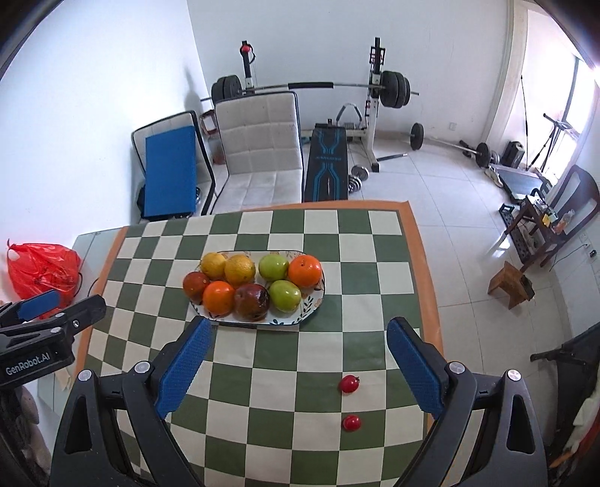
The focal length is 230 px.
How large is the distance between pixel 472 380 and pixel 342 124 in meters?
2.26

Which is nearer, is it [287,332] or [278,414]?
[278,414]

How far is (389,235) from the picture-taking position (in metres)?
0.51

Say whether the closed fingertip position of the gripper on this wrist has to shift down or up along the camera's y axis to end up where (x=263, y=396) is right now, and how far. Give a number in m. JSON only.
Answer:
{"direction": "down", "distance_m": 0.212}

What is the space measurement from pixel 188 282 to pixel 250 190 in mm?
774

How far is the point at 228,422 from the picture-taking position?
0.32 meters

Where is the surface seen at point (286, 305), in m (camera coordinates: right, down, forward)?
(-0.020, 0.087, 0.390)

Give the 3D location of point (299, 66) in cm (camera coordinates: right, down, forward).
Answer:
(0.8, -159.7, 147.9)

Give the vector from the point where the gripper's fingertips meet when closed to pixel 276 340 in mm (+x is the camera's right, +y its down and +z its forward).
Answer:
(-41, 121, 272)

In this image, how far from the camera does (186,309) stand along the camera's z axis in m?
0.44

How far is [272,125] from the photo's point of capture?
37.46 inches

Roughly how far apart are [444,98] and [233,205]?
7.423ft

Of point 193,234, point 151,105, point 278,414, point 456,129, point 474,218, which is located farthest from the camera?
point 456,129

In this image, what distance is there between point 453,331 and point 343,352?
1.04 m

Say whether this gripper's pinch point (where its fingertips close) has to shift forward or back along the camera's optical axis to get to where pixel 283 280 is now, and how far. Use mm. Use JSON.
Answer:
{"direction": "forward", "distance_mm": 281}

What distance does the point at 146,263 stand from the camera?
1.696 feet

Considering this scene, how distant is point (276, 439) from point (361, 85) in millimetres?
1991

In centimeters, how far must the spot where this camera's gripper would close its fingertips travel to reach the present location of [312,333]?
29.6

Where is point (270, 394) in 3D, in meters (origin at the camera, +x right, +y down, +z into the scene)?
(-0.048, 0.243, 0.346)

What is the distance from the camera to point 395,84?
1221mm

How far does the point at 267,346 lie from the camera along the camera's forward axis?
396mm

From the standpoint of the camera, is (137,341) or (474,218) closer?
(137,341)

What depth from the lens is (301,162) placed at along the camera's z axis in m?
1.09

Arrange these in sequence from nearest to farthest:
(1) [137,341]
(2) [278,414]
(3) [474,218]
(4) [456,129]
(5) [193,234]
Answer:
(2) [278,414] → (1) [137,341] → (5) [193,234] → (3) [474,218] → (4) [456,129]

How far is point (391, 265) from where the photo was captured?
0.47 meters

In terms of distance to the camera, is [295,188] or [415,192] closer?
[295,188]

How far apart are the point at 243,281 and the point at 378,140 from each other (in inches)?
88.34
